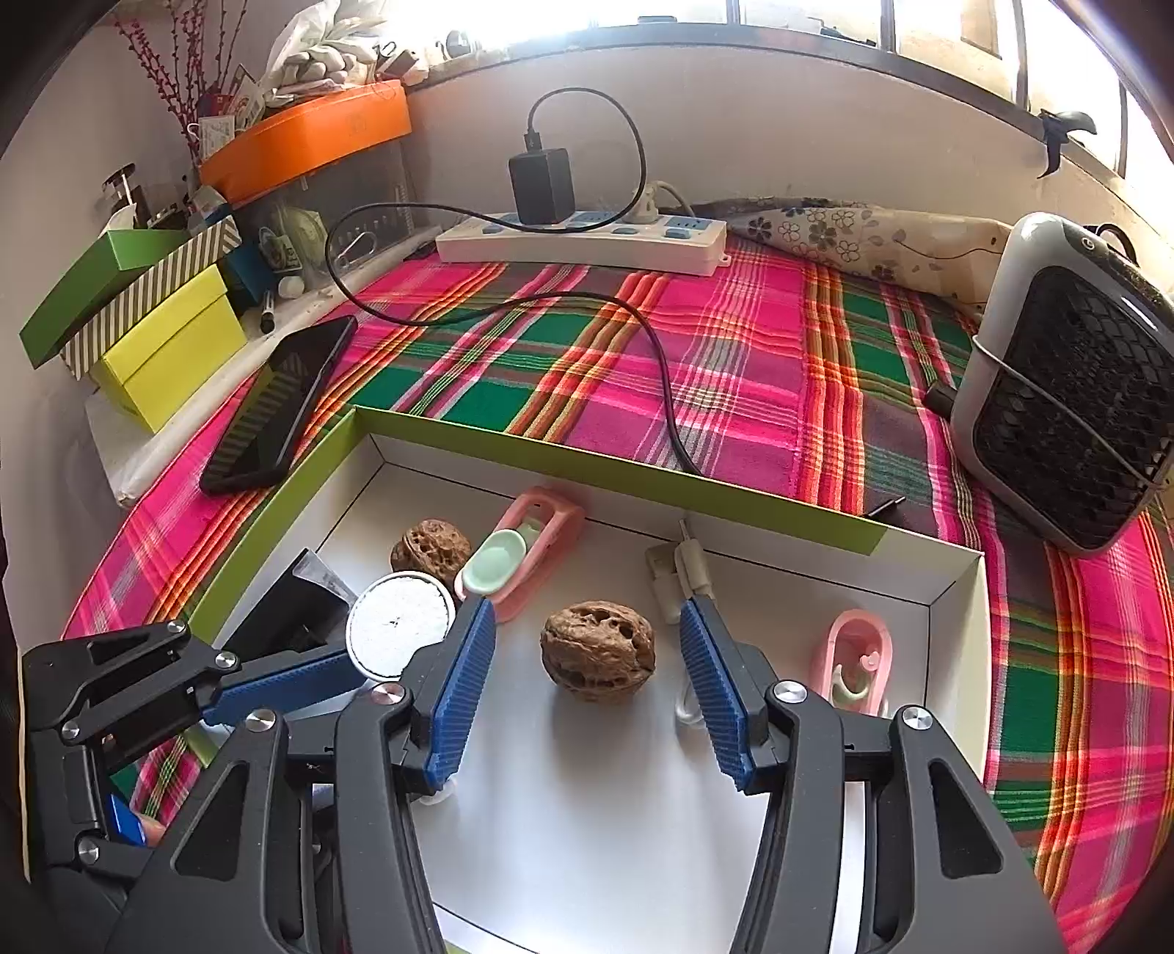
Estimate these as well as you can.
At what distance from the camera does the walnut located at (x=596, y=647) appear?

10.7 centimeters.

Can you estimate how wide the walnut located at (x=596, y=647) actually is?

2.9 centimeters.

